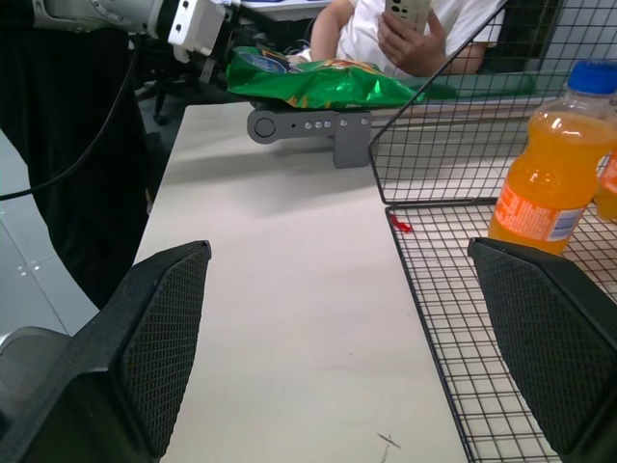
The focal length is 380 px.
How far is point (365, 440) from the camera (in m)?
0.216
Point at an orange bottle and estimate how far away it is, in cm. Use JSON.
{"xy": [551, 180], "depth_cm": 27.0}
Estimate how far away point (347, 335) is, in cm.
27.0
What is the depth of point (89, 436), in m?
0.055
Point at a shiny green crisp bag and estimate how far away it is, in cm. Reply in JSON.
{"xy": [333, 84], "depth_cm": 38.9}
